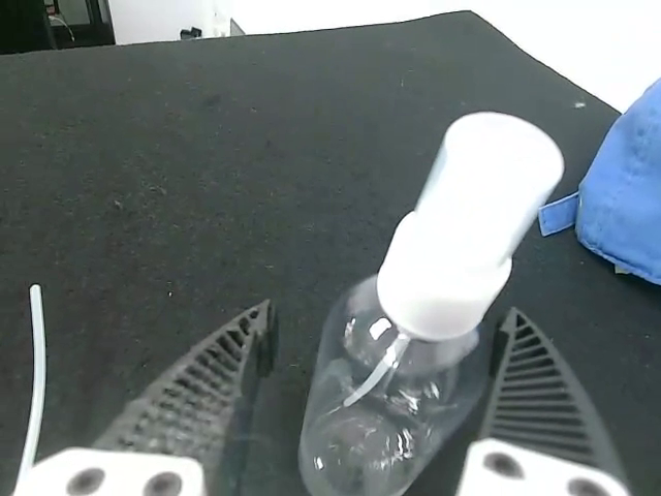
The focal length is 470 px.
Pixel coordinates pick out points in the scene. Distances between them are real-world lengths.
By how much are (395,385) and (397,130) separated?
0.791 feet

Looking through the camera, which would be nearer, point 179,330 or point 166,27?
point 179,330

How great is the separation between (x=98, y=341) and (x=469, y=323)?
156 mm

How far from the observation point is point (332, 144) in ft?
1.02

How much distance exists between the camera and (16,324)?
0.653ft

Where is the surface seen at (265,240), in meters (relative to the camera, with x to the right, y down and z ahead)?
(-0.031, -0.001, 0.244)

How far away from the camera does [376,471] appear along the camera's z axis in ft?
0.47

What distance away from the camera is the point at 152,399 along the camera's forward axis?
97mm

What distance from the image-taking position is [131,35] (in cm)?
154.8

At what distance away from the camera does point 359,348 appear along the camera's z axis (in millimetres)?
126

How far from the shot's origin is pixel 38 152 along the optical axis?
0.28 metres

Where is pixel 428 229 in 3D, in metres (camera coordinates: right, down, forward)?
(0.022, -0.003, 0.100)

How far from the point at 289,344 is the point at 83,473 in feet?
0.42

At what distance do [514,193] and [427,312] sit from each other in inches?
1.41

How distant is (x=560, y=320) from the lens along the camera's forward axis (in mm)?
227

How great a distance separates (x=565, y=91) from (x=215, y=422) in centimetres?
42.4

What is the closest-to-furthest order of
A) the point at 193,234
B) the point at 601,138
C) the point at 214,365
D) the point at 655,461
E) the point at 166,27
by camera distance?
the point at 214,365, the point at 655,461, the point at 193,234, the point at 601,138, the point at 166,27

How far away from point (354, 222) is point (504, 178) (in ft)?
0.58

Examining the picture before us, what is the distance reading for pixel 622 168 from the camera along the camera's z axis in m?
0.25

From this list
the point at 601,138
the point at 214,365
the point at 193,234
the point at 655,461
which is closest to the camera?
the point at 214,365

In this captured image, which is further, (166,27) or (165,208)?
(166,27)

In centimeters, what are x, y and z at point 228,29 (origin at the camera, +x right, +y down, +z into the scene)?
(-25.2, -56.2, 123.9)

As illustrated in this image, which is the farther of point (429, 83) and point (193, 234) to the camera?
point (429, 83)
